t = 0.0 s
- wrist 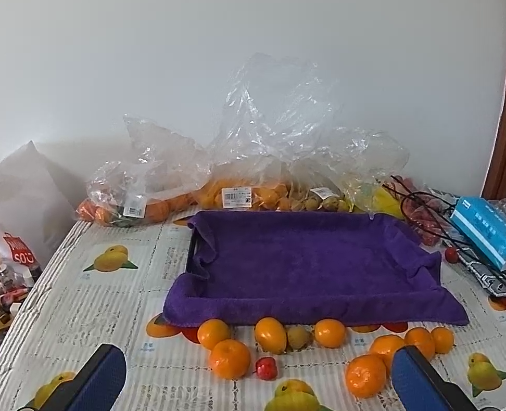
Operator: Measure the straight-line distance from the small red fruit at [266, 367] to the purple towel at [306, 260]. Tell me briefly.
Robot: Roughly 20.9 cm.
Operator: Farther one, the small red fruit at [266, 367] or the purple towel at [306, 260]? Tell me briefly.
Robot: The purple towel is further.
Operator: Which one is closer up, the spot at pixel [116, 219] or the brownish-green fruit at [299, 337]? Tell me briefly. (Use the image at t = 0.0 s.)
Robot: Going with the brownish-green fruit at [299, 337].
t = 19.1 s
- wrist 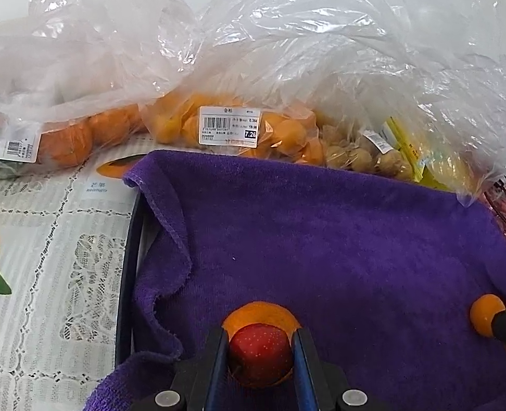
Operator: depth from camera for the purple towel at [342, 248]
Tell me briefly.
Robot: Its depth is about 23.3 cm.
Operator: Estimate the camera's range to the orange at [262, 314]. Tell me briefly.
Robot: Maybe 14.0 cm.
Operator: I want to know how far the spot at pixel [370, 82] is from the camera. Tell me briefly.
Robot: Close to 25.8 cm.
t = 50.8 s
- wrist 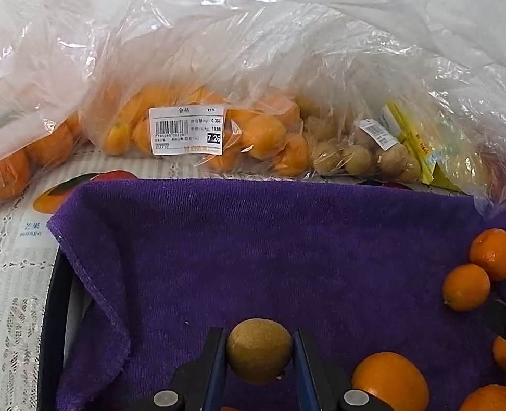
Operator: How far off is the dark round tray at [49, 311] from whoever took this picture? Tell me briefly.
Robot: Looks like 11.0 cm.
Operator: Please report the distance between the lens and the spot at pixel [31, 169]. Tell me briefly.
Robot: Looks like 20.3 cm.
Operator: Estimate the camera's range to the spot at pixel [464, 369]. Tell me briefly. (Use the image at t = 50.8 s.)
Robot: About 15.0 cm.
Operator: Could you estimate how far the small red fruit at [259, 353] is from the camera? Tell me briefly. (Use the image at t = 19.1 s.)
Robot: 10.2 cm.
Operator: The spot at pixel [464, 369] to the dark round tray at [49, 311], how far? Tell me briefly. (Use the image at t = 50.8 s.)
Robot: ~23.2 cm
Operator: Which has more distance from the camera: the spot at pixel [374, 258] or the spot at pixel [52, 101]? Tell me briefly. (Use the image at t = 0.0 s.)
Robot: The more distant is the spot at pixel [52, 101].
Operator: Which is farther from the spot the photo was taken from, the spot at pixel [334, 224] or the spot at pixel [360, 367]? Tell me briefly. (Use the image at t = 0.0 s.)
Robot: It's the spot at pixel [334, 224].
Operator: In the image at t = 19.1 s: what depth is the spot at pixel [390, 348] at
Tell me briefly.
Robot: Close to 17.2 cm.
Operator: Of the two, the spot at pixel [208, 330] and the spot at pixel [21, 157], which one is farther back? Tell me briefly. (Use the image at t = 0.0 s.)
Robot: Looks like the spot at pixel [21, 157].
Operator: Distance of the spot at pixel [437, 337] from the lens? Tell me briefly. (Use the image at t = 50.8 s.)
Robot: Around 16.5 cm.
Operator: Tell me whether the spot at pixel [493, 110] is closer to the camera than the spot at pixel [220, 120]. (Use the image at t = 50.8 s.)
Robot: yes
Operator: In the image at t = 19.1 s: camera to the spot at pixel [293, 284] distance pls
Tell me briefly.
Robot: Close to 19.7 cm.
